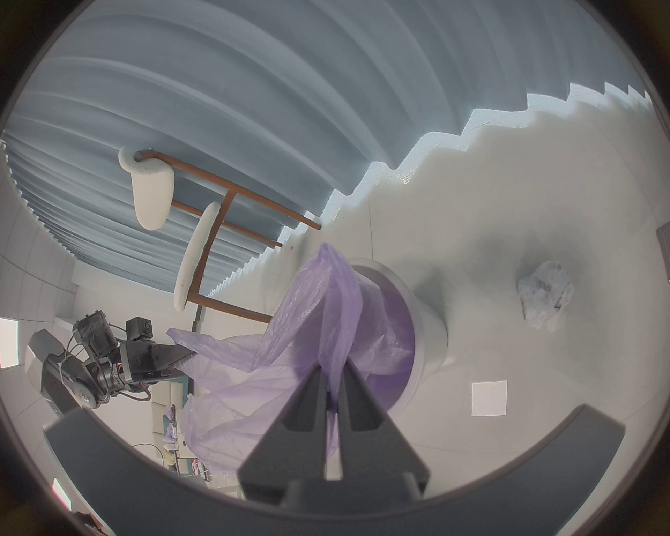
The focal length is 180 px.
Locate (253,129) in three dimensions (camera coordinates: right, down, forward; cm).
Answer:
(-24.5, -42.0, 44.0)

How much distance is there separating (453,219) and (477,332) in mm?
256

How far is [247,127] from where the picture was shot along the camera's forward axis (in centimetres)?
42.8

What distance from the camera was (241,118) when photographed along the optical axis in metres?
0.37

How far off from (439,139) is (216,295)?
8.258ft

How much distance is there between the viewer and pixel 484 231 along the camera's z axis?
1.037 feet

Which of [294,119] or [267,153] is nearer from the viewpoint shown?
[294,119]

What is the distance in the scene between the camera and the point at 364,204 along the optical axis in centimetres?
59.9

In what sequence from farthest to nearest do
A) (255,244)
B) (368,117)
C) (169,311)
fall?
(169,311), (255,244), (368,117)

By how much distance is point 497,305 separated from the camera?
10.58 inches

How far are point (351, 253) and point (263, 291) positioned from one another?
646mm

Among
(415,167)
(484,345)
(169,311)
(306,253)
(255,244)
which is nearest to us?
(484,345)

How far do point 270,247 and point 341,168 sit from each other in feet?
2.06

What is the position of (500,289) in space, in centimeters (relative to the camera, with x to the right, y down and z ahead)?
(32.3, 4.1, 27.3)

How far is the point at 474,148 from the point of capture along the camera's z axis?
352mm

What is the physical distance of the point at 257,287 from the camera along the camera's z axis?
1081mm

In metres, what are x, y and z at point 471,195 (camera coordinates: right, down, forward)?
(0.322, -0.170, 0.342)

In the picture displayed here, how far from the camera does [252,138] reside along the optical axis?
0.47m

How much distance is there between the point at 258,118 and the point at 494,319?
28.77 inches

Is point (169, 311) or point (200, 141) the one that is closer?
point (200, 141)

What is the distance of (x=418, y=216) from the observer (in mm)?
442

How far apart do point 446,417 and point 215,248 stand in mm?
1316

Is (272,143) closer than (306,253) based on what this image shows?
Yes
